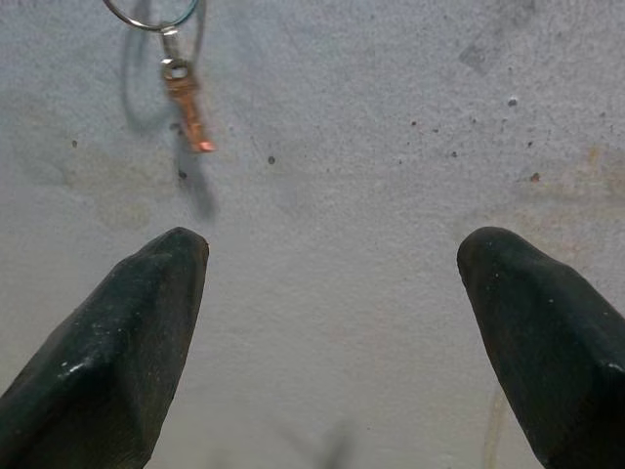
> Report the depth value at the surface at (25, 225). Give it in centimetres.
24.5 centimeters
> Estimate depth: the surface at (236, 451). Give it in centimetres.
31.0 centimeters
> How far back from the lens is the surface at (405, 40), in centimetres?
14.0 centimeters
